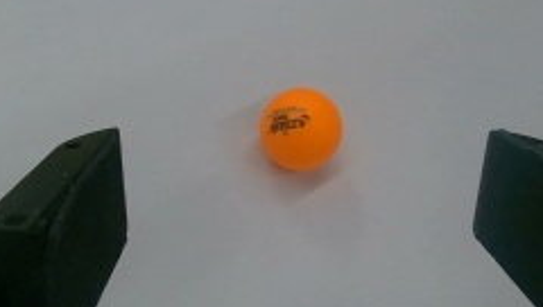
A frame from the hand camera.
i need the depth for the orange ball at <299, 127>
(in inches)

8.8 inches

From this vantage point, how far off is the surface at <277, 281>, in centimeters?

21.9 centimeters

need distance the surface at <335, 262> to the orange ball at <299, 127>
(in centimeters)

6.5 centimeters

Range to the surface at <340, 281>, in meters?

0.224 meters

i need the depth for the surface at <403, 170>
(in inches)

10.4 inches

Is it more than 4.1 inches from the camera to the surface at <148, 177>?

yes

